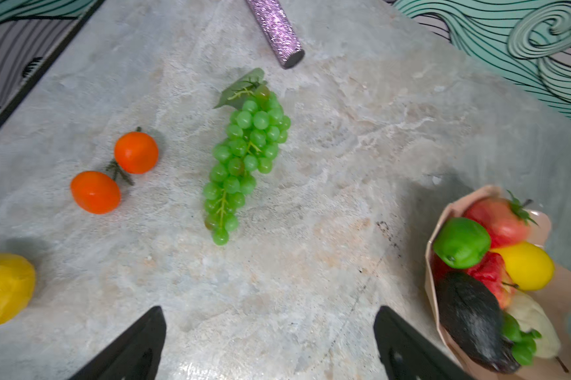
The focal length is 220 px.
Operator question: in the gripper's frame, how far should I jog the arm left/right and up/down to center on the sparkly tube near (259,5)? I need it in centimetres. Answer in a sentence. It's 0.9 cm left and 16.7 cm up.
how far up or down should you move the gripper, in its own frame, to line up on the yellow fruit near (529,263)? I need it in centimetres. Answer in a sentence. Move the gripper 11.8 cm down.
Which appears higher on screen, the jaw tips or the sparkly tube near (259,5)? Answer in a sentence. In the camera image, the sparkly tube near (259,5) appears higher than the jaw tips.
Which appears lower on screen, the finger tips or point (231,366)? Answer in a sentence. In the 2D image, point (231,366) appears lower than the finger tips.
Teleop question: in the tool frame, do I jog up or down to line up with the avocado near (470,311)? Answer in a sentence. It's down in the gripper's frame.
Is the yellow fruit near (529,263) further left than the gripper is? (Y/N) N
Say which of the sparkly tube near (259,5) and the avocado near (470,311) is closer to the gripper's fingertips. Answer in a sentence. It's the avocado.
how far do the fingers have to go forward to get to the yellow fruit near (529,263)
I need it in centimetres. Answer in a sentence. It's 14.7 cm.
